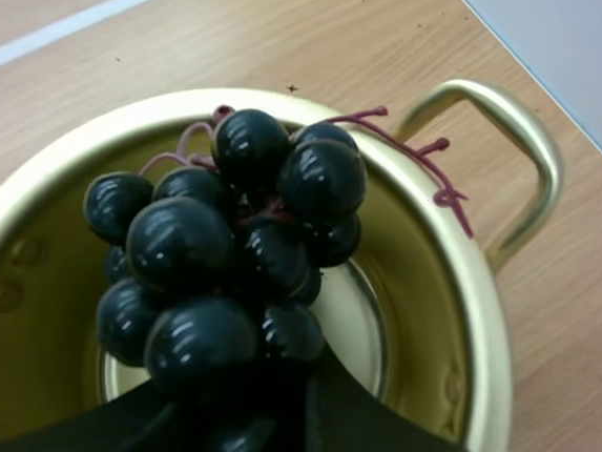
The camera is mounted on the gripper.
Is point x=394, y=340 in front of point x=433, y=328, as seen from the camera? Answer yes or no.
No.
Depth comparison between point x=596, y=39 and point x=414, y=180: which is farther?
Point x=596, y=39.
I want to know how far point x=57, y=394 is from the camera.
It's 145 millimetres away.
Looking at this photo, what's the depth of point x=423, y=125?
Depth: 206 millimetres.
How far off is point x=515, y=437 from whoever took this picture?
That's 161 millimetres.
